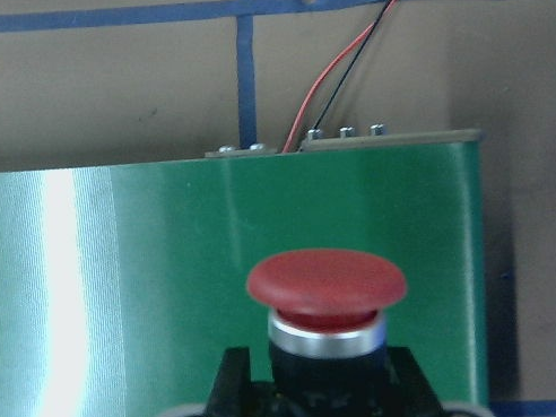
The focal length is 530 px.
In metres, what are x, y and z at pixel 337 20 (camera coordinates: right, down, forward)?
(0.034, -0.108, 0.298)

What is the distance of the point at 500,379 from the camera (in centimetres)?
31.2

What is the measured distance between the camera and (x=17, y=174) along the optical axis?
0.246 m

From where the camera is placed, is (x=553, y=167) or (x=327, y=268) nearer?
(x=327, y=268)

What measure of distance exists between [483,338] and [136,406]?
16.7cm

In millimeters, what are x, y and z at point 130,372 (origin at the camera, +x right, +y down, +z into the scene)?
(-70, 78, 254)

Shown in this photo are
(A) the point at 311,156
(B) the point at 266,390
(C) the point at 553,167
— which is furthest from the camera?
(C) the point at 553,167

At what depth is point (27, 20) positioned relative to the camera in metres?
0.308

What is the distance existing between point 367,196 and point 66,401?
17.5 centimetres

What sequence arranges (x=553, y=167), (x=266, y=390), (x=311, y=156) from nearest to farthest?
(x=266, y=390) < (x=311, y=156) < (x=553, y=167)

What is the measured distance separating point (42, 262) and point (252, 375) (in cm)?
11.5

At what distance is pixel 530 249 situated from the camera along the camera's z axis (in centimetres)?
30.5

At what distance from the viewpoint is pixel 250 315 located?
249mm

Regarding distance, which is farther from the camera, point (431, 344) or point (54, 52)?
point (54, 52)

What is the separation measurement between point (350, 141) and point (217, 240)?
0.251 feet

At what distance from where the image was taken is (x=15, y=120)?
1.028 feet

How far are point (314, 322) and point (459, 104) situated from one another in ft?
0.682

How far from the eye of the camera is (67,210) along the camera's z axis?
24.8 centimetres

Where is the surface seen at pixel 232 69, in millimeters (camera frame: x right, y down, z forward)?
(-27, -81, 304)

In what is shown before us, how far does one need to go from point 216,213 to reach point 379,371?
128 mm

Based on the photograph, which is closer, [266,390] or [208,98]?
[266,390]

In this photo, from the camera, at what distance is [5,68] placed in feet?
1.020

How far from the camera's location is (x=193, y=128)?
30.8 centimetres
